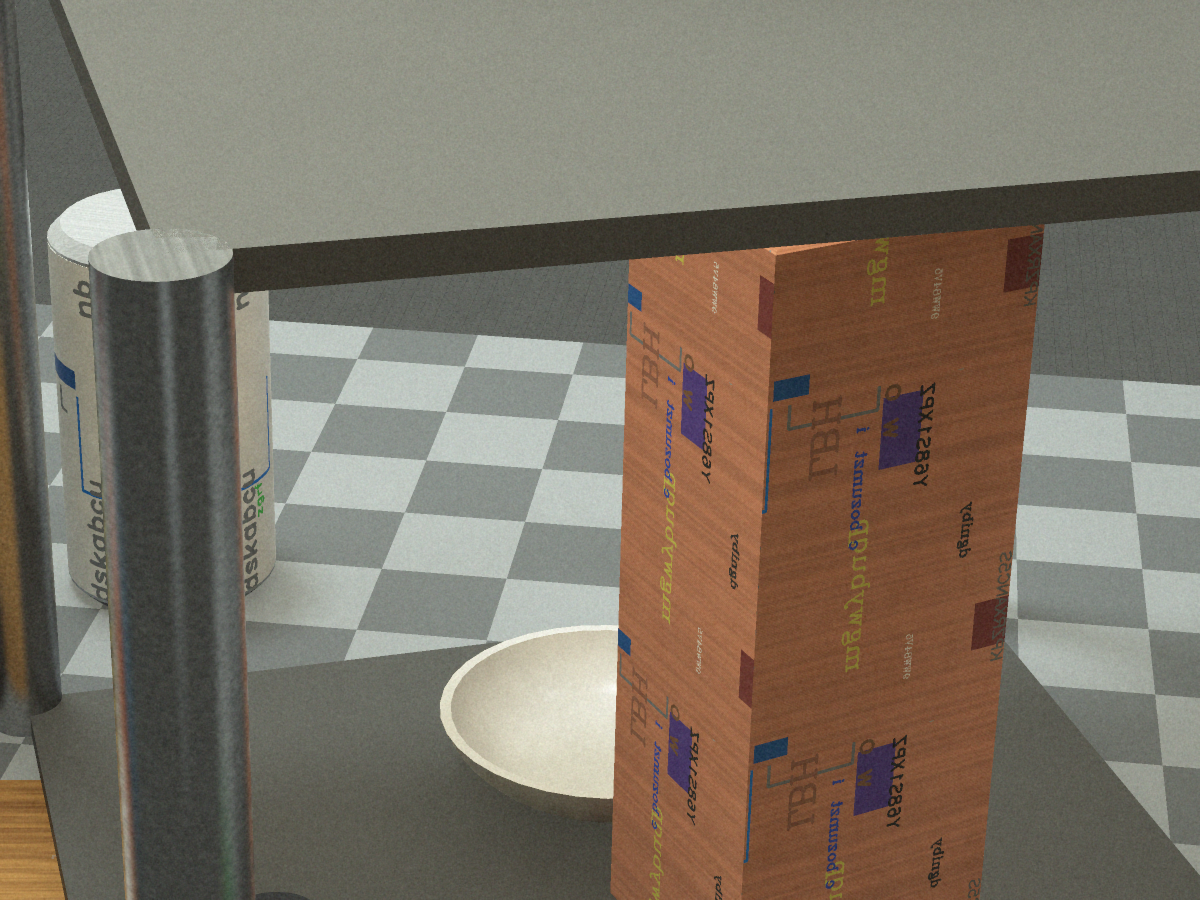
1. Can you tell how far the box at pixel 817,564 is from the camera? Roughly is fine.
Roughly 65cm.
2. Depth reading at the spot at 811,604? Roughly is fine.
Roughly 66cm.
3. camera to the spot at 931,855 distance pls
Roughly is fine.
Roughly 71cm.
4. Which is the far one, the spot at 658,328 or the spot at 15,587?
The spot at 15,587.
